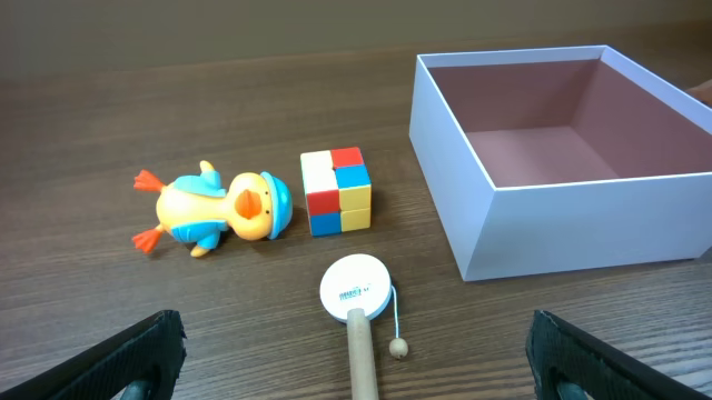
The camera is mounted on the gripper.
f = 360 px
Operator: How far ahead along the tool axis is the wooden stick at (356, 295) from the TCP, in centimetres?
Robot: 12.0 centimetres
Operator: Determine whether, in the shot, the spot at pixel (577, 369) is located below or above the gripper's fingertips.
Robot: below
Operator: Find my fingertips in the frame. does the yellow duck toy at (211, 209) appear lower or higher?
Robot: higher
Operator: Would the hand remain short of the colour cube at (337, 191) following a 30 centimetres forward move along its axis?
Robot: no
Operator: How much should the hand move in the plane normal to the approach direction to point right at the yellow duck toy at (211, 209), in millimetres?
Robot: left: 107 millimetres and down: 52 millimetres
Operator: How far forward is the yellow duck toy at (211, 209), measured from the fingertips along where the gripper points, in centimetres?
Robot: 16.8 centimetres
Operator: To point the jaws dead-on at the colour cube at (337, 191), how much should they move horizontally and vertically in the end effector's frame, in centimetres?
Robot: left: 1.4 centimetres and down: 4.0 centimetres
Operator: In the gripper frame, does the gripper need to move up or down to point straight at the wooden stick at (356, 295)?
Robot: down
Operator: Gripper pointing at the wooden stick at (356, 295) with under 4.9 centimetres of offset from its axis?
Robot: no
